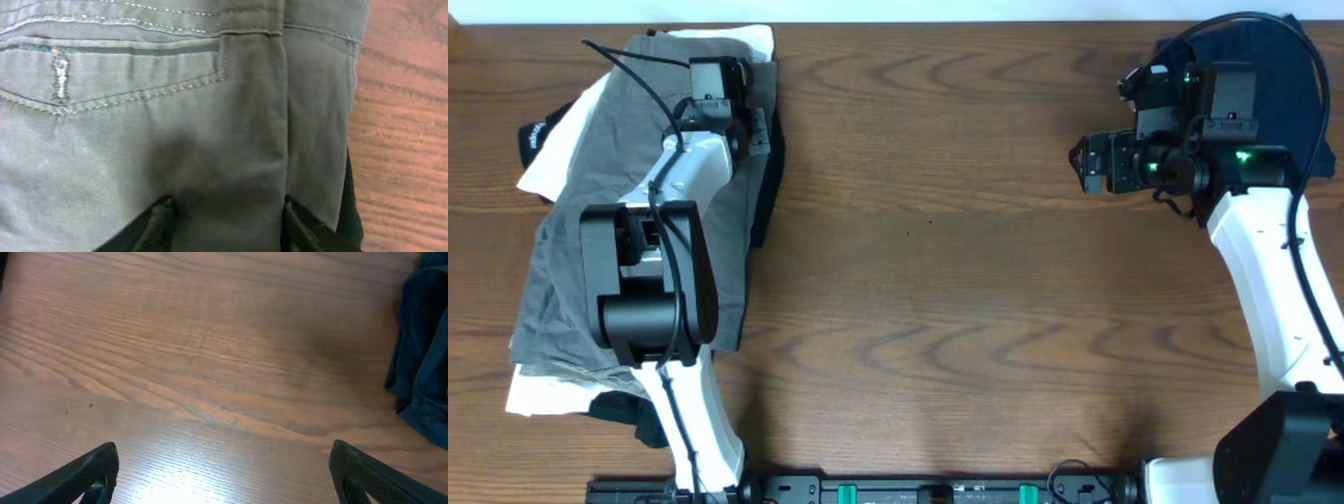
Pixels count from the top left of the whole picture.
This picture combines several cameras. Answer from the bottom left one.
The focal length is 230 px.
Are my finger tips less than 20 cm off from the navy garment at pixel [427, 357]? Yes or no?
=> no
